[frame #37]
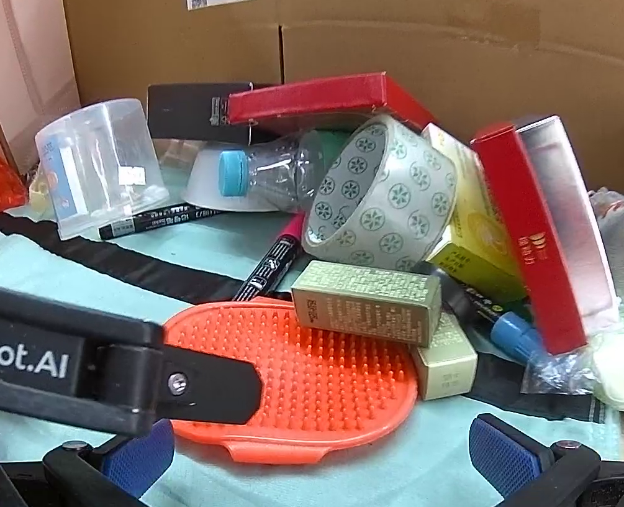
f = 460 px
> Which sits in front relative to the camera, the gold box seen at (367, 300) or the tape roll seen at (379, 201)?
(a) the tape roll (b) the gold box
(b) the gold box
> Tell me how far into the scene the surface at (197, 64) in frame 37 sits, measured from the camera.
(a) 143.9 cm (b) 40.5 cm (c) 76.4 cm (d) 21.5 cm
(b) 40.5 cm
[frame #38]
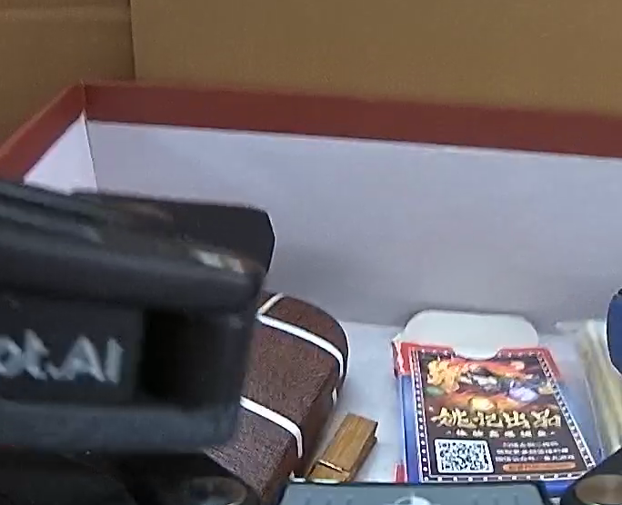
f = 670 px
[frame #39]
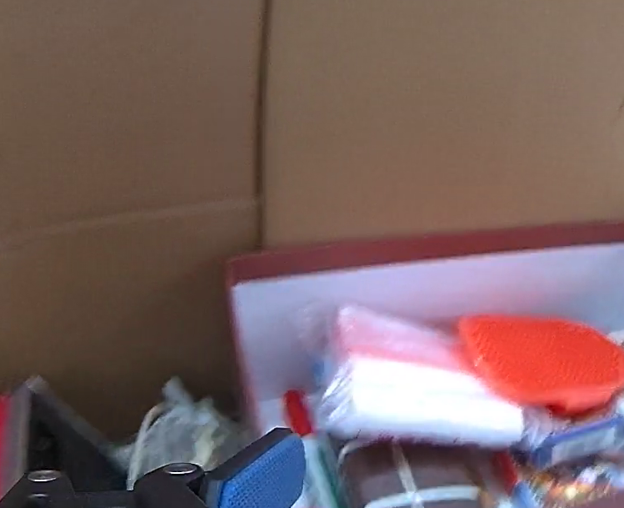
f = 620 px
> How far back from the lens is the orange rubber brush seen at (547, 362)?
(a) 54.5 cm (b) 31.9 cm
(b) 31.9 cm
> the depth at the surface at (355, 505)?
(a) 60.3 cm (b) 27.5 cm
(b) 27.5 cm
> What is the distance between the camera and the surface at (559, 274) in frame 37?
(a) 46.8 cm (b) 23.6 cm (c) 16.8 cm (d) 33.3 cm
(c) 16.8 cm
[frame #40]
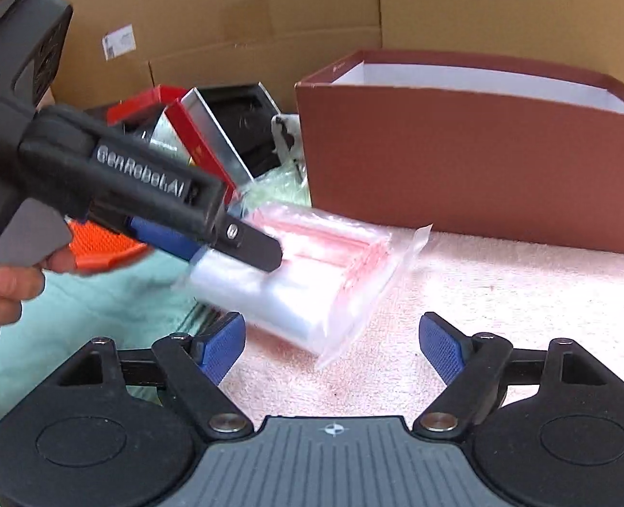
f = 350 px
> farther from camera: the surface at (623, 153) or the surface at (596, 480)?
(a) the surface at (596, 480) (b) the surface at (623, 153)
(b) the surface at (623, 153)
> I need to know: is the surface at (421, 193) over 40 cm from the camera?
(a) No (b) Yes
(a) No
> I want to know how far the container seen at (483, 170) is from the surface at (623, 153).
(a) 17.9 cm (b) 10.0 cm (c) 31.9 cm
(b) 10.0 cm
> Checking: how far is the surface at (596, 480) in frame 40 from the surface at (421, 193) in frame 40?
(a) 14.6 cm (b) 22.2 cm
(b) 22.2 cm
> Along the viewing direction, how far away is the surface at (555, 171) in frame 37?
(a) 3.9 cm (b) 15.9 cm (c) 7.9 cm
(b) 15.9 cm
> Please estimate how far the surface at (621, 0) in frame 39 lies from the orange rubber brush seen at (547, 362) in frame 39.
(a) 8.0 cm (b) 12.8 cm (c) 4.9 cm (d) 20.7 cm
(d) 20.7 cm
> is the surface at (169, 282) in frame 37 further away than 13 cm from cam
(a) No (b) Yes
(b) Yes
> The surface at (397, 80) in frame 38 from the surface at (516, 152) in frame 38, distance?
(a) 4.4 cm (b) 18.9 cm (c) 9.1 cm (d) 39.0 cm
(a) 4.4 cm
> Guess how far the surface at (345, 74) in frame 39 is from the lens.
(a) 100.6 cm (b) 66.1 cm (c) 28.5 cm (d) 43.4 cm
(c) 28.5 cm
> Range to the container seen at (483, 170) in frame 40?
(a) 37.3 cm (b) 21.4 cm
(b) 21.4 cm
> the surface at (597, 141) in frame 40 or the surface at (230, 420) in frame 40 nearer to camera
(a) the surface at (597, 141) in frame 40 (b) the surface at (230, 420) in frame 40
(b) the surface at (230, 420) in frame 40
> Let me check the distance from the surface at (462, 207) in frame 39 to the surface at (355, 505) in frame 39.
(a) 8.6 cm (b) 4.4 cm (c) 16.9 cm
(c) 16.9 cm
